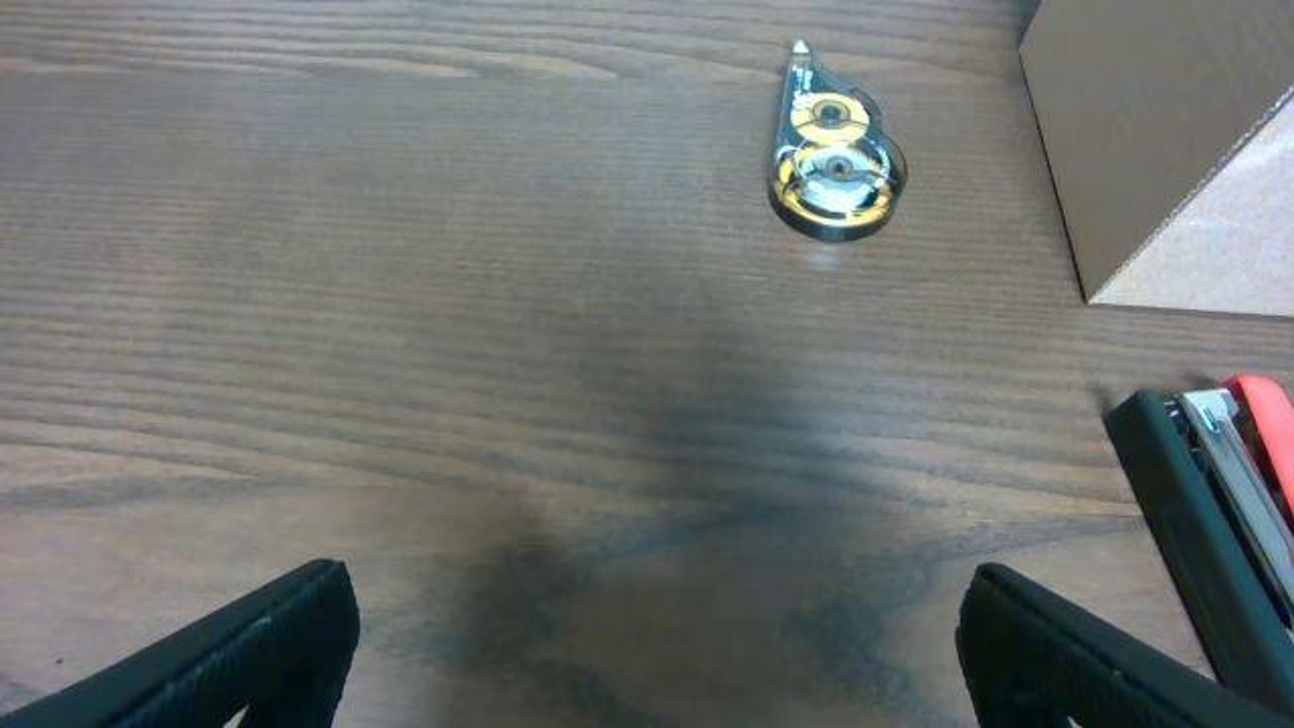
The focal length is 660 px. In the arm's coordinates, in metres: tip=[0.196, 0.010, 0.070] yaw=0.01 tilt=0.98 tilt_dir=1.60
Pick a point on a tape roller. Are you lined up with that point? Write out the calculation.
Tape roller: at (838, 178)
Spot straight below the gripper: (654, 659)
Error right in the image: about 0.063 m
Error up in the image: about 0.151 m
Image right, in the arm's axes = (cos(yaw), sin(yaw)) = (cos(0.01), sin(0.01)) = (1.000, 0.010)
Image up, in the arm's axes = (-sin(yaw), cos(yaw)) = (-0.010, 1.000)
Move = error right * image right + error up * image up = 0.063 * (1.000, 0.010) + 0.151 * (-0.010, 1.000) = (0.061, 0.152) m
New position = tip + move = (0.196, 0.010) + (0.061, 0.152) = (0.257, 0.162) m
Length of the move = sqrt(0.061^2 + 0.152^2) = 0.164 m
Lined up (within 0.02 m)? 0.164 >= 0.02, so no
